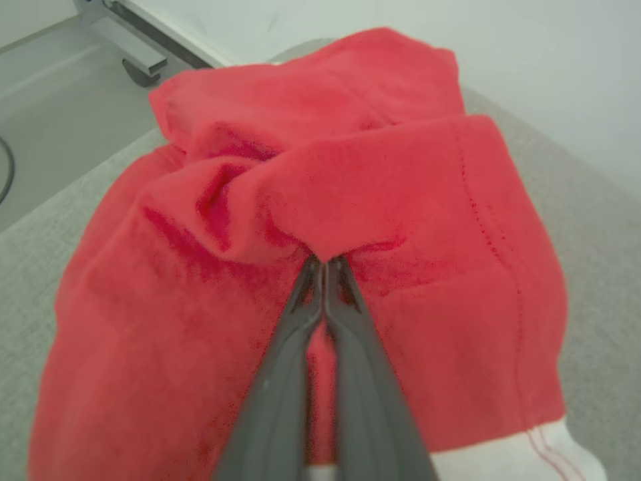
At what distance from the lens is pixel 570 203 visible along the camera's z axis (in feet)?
0.673

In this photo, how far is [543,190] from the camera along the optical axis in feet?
0.674

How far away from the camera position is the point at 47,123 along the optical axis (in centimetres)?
57.9

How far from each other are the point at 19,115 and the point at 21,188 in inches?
6.97

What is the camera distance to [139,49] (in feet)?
1.889

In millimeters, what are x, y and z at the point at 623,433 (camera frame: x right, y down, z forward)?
(138, 88, 135)

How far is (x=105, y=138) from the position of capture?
1.865 feet

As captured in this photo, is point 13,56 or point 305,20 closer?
point 305,20

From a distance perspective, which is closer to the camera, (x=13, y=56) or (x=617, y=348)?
(x=617, y=348)

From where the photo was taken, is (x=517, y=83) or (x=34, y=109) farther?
(x=34, y=109)

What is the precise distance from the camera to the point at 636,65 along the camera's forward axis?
266 millimetres

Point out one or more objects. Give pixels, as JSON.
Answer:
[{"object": "small dark caster", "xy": [139, 73]}, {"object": "red garment", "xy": [399, 194]}, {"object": "curving dark cable", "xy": [11, 176]}]

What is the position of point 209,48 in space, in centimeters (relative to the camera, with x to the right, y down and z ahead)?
(-17.3, -30.2, 51.0)

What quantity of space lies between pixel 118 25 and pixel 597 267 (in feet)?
2.588

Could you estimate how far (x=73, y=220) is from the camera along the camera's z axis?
0.498 feet

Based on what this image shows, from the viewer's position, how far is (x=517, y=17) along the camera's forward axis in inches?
11.48

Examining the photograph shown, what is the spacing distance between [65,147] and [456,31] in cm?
63.5

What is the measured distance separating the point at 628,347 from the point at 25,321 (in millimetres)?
287
